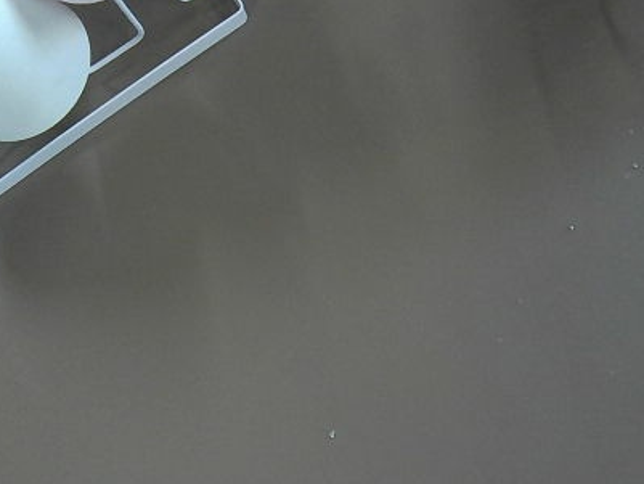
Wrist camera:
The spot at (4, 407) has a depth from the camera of 421 millimetres.
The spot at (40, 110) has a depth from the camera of 340 millimetres.
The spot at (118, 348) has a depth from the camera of 422 millimetres.
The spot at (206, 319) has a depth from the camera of 421 millimetres.
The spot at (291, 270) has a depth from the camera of 422 millimetres.
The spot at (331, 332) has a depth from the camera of 415 millimetres.
